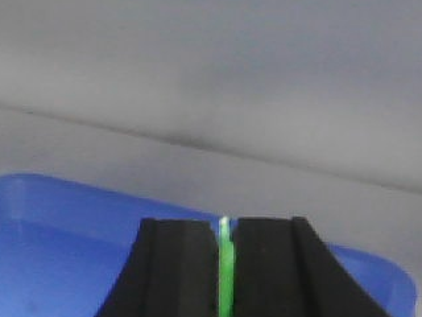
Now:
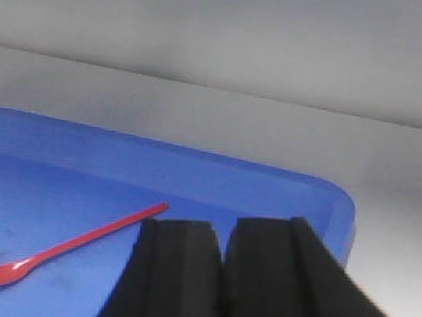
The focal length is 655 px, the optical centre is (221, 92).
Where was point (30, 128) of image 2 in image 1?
[60, 195]
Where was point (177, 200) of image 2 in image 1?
hidden
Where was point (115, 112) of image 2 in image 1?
[148, 182]
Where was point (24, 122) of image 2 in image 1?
[54, 188]
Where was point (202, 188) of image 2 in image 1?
hidden
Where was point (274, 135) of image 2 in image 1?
[318, 209]
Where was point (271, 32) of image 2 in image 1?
[313, 100]
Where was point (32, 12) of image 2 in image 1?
[68, 80]
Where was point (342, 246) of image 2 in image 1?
out of view
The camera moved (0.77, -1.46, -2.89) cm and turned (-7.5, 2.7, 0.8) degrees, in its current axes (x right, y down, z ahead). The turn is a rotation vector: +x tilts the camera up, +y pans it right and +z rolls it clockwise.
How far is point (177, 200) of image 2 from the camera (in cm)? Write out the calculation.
Match in image 1: hidden, so can't triangulate
Depth ~ 47.8 cm
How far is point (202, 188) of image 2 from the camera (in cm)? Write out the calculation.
Match in image 1: hidden, so can't triangulate
Depth ~ 47.7 cm
